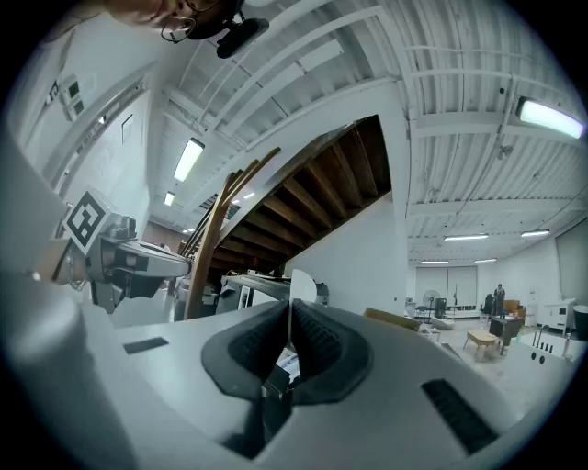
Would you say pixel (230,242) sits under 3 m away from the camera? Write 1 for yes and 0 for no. 1
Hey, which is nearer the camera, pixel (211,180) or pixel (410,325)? pixel (410,325)
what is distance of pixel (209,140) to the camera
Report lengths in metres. 1.30
